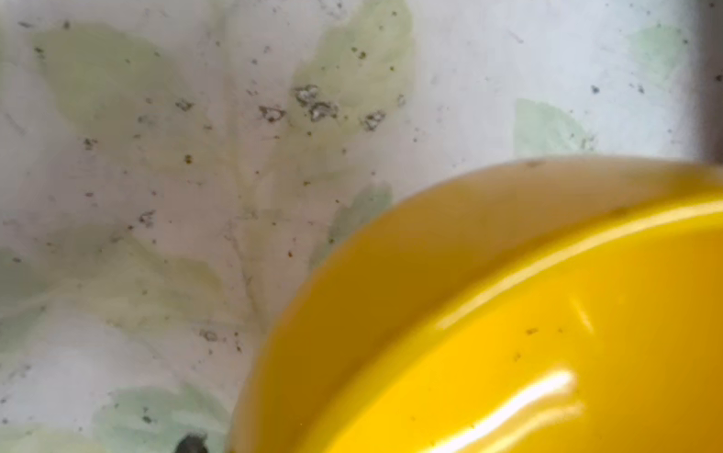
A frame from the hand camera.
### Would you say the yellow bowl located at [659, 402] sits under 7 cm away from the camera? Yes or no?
No

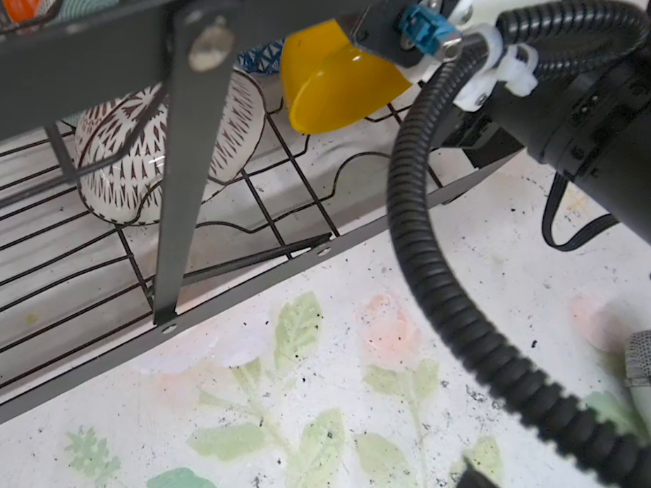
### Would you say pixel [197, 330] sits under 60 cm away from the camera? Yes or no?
Yes

